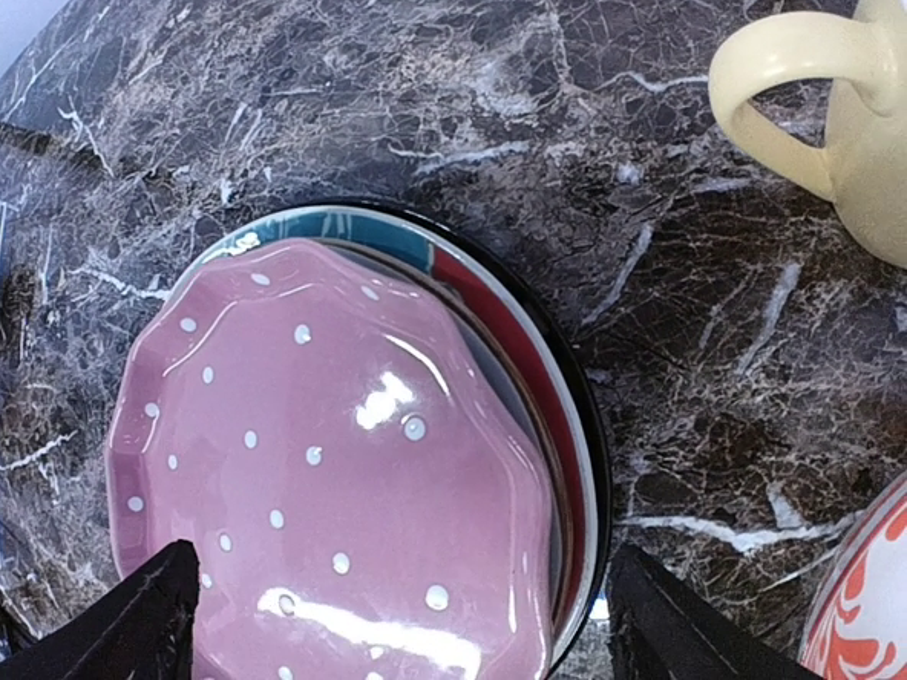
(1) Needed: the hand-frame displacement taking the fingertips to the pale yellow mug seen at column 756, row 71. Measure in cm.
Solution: Right: 6.4 cm, up: 9.5 cm and forward: 2.4 cm.
